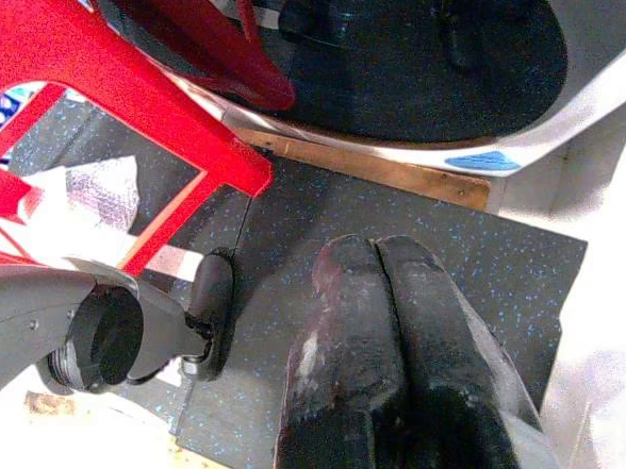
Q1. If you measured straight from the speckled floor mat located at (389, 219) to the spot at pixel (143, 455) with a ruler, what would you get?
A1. Around 56.6 cm

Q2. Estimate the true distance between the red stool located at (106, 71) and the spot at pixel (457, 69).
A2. Around 40.9 cm

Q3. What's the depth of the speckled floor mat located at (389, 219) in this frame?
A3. Around 64.9 cm

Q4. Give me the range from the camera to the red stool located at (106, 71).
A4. Around 36.9 cm

